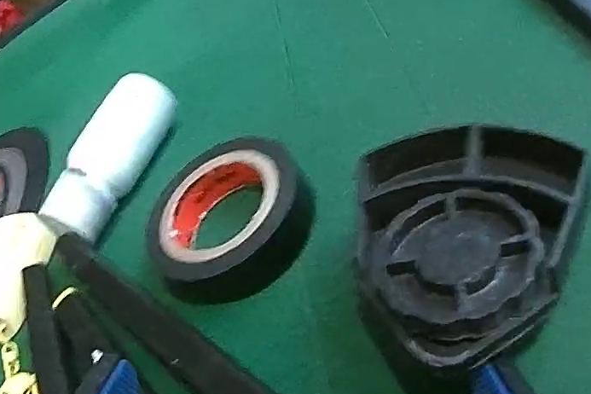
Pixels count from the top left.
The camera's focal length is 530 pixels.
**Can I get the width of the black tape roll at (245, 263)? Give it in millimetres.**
About 57 millimeters.

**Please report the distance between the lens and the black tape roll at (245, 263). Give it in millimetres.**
Close to 157 millimeters.

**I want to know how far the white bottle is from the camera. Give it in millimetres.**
It's about 213 millimeters away.

